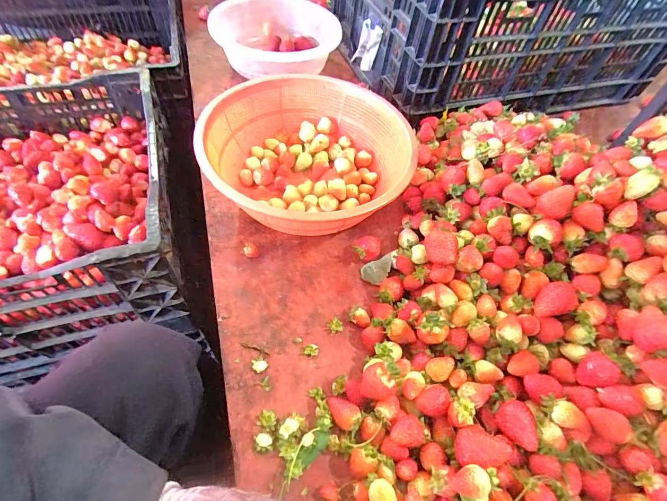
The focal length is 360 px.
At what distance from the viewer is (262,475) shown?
13.38 inches

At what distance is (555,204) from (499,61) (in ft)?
1.063

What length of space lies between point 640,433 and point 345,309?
30.8 centimetres

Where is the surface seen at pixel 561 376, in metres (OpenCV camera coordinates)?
(0.240, 0.132, 0.380)

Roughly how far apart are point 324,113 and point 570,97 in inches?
20.01

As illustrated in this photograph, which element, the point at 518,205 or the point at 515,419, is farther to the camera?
the point at 518,205

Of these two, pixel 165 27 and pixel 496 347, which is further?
pixel 165 27

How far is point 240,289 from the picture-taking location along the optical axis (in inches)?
17.70

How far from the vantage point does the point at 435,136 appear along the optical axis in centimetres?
62.5

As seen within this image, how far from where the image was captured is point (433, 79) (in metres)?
0.569

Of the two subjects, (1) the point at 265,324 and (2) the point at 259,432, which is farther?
(1) the point at 265,324

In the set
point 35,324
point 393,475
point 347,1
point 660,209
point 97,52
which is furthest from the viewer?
point 97,52

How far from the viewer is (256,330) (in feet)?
1.386

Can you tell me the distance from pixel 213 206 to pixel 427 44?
396 mm

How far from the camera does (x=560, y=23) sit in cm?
57.7

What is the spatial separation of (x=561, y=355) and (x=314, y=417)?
0.900 ft

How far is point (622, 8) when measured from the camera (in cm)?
59.6

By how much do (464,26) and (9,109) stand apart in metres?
0.771

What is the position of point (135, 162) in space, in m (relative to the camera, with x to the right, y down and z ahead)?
(-0.336, -0.149, 0.612)

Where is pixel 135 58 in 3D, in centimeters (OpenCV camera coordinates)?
(-48.8, -47.5, 89.1)

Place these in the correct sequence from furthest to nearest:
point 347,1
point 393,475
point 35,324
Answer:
point 347,1 → point 35,324 → point 393,475

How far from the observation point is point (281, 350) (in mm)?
412

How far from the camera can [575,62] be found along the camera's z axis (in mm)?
656
